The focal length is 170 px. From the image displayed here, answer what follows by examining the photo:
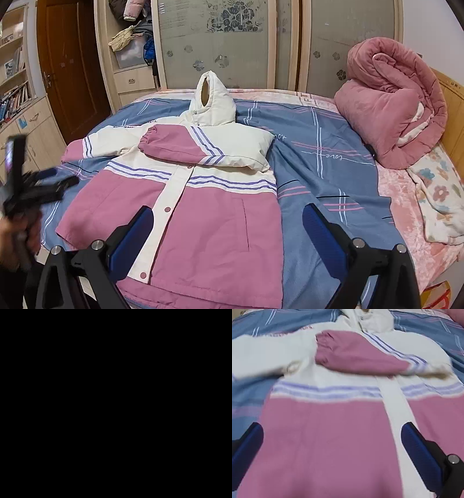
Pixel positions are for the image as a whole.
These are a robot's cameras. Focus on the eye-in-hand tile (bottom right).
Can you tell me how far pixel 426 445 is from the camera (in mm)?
89

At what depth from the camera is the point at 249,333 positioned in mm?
518

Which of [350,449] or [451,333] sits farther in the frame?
[451,333]

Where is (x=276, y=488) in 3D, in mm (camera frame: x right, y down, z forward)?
(-97, 126, 203)

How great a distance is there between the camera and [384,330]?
21.83 inches

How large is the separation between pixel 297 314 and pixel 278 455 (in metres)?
0.64

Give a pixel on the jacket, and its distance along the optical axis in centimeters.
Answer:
[331,434], 28.7 centimeters

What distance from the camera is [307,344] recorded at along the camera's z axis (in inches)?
17.06

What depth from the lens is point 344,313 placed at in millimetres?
569

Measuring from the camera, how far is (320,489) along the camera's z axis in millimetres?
220

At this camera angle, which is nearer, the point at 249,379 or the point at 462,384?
the point at 249,379

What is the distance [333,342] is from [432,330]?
0.54m

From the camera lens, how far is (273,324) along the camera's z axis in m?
0.56

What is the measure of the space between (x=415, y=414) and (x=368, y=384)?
0.426ft

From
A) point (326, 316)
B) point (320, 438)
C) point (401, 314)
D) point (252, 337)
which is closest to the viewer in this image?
point (320, 438)

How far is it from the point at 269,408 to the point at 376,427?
0.668ft

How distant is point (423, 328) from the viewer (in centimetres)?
66.8

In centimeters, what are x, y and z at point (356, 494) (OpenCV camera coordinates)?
(1.6, 13.7, 22.4)
